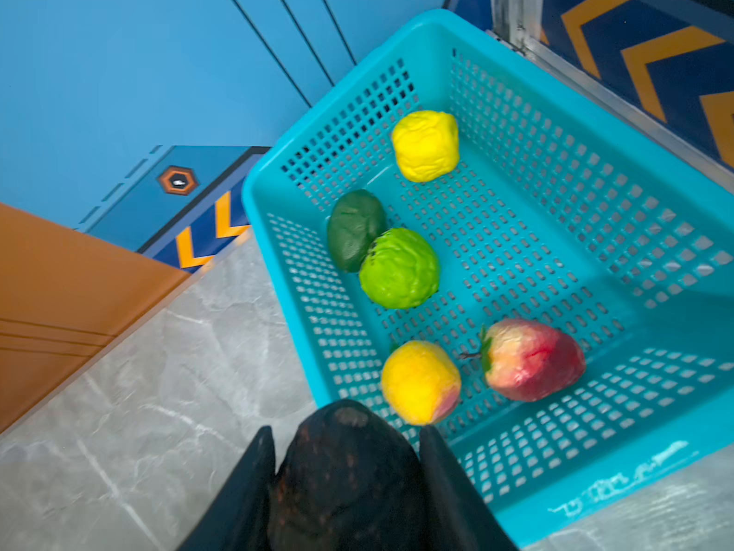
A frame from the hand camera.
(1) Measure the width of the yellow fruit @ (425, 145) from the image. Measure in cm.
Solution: About 6.3 cm
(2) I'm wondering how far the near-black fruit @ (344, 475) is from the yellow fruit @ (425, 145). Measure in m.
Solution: About 0.291 m
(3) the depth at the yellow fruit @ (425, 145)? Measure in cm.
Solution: About 30.5 cm
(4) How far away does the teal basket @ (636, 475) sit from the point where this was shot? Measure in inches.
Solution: About 5.7 in
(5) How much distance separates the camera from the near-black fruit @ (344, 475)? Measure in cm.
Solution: About 6.9 cm
